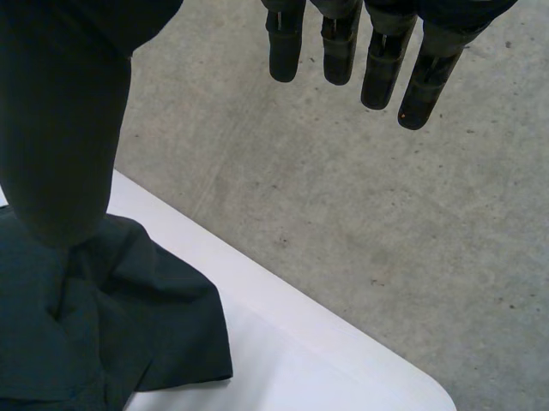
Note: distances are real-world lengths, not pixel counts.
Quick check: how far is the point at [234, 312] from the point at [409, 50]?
around 21.9 in
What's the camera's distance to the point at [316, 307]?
around 27.6 in
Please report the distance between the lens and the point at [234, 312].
around 21.9 in
